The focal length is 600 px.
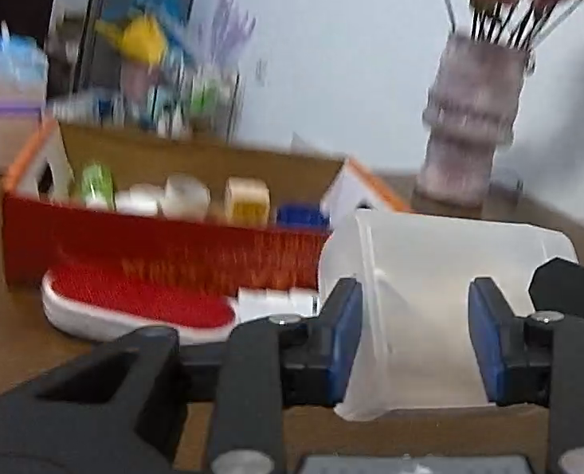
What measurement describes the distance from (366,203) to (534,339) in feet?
1.593

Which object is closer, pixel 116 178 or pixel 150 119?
pixel 116 178

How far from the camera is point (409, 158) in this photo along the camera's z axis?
1306mm

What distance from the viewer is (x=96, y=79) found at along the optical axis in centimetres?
309.7

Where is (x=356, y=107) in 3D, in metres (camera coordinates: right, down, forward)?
(0.164, -0.333, 1.508)

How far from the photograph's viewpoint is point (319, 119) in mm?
1692

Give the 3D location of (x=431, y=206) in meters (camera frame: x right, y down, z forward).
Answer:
(0.190, -0.041, 0.800)

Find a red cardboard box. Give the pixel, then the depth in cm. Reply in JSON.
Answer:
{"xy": [167, 244], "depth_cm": 40.9}

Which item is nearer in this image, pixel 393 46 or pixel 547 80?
pixel 547 80

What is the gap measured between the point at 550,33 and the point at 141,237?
0.823 meters

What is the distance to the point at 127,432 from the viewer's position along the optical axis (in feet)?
0.237

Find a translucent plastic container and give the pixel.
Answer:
(445, 252)

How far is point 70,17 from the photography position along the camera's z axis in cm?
404.5

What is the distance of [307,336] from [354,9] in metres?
1.551

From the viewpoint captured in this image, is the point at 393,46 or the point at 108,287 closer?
the point at 108,287

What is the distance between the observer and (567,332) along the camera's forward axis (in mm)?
97

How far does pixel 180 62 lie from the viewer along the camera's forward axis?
2.420 m

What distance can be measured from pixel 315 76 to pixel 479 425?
150.1 centimetres

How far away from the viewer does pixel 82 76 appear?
313.7 centimetres
